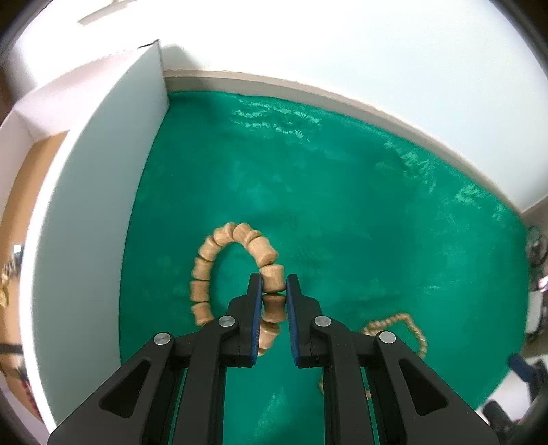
the point at x=241, y=193 z-depth = 191 mm.
camera depth of the point at x=132, y=296 = 141 mm.
the point at x=197, y=203 range from camera = 180 mm.
Euclidean distance the point at x=197, y=203 to the point at x=132, y=308 = 110 mm.
